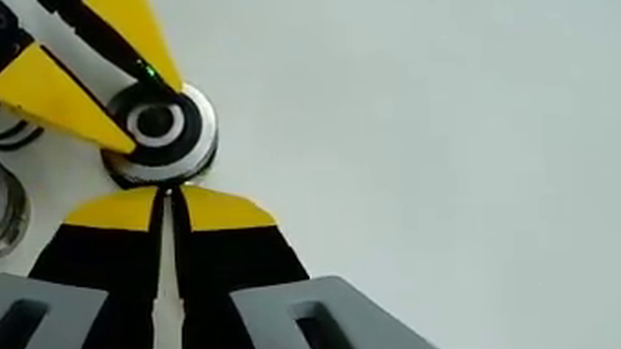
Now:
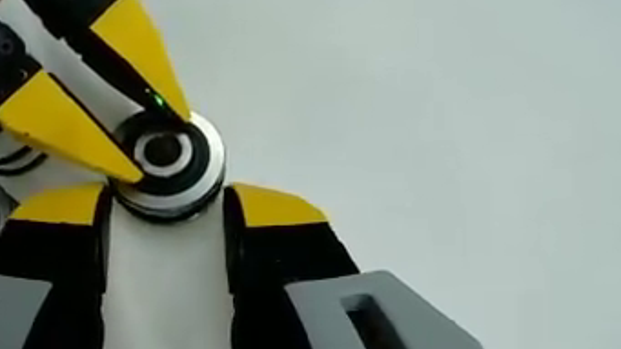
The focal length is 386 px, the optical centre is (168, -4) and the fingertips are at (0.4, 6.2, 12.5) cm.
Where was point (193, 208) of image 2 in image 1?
[184, 178]
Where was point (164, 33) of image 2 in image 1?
[156, 6]
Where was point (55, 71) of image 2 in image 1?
[48, 44]
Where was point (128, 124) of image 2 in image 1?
[121, 96]
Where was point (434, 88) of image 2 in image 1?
[425, 65]
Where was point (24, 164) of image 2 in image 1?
[21, 138]
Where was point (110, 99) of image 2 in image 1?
[103, 71]
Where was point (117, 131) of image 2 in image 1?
[110, 103]
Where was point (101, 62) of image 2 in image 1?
[93, 35]
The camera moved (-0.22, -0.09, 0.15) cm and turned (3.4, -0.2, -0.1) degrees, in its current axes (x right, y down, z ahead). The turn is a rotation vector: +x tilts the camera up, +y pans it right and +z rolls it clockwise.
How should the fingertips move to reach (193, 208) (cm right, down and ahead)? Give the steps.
Same point in image 1: (184, 178)
Lens distortion: too large to triangulate
Depth by eye ≈ 11.5 cm
Right of the camera ≈ 0.8 cm
Down from the camera ≈ 7.1 cm
From the fingertips = (right, down, depth) - fingertips = (0.8, 7.1, 11.5) - (0.4, 6.2, 12.5) = (0.4, 0.9, -1.0) cm
Between the fingers? yes
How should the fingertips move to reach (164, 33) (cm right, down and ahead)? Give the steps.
Same point in image 1: (156, 6)
Lens distortion: small
Corrected for the turn = (156, 6) rotated by (-3.4, 0.2, 0.1) degrees = (157, 29)
Parallax in x = 157 - 164 = -7 px, too small to triangulate
Depth by eye ≈ 19.6 cm
Right of the camera = (x - centre x) × depth / focal length = (164 - 168) × 19.6 / 386 = -0.2 cm
Down from the camera = (y - centre y) × depth / focal length = (33 - (-4)) × 19.6 / 386 = 1.9 cm
From the fingertips = (right, down, depth) - fingertips = (-0.2, 1.9, 19.6) - (0.4, 6.2, 12.5) = (-0.6, -4.3, 7.1) cm
Between the fingers? no
